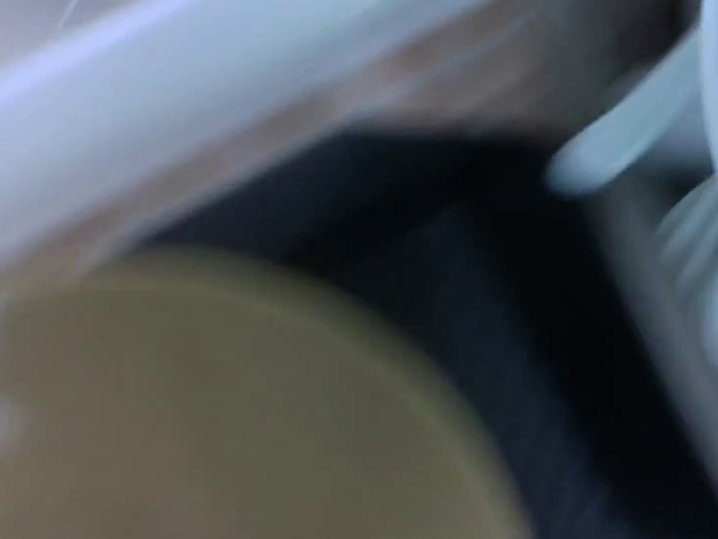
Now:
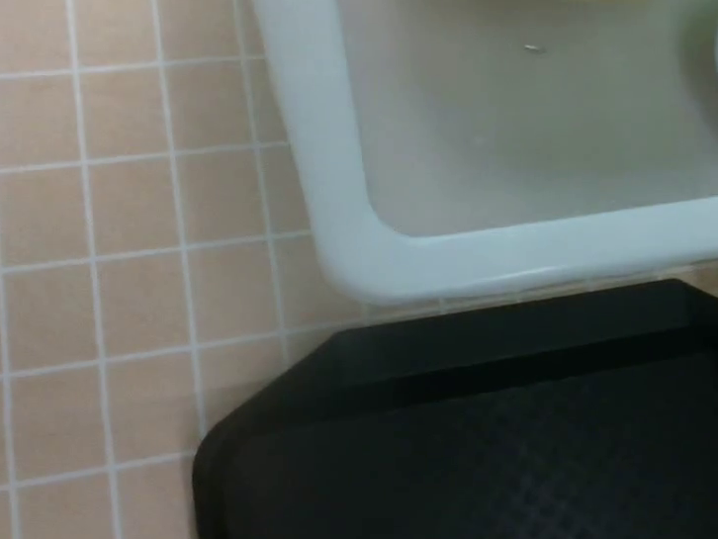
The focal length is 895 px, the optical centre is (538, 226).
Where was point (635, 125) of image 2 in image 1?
out of view
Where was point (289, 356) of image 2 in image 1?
out of view
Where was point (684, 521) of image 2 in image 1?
[484, 441]
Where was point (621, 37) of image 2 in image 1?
out of view
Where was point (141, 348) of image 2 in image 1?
out of view
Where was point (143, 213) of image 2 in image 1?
out of view
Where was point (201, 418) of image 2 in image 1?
out of view
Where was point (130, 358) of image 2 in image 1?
out of view
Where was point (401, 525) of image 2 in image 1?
out of view
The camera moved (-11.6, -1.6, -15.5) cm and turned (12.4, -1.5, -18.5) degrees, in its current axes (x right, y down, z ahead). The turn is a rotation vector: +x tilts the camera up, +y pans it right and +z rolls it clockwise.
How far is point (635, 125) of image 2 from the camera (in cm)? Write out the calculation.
Same point in image 1: out of view, so can't triangulate
Estimated depth ≈ 50.2 cm
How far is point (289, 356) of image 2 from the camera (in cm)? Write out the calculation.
Same point in image 1: out of view, so can't triangulate
Estimated depth ≈ 42.5 cm
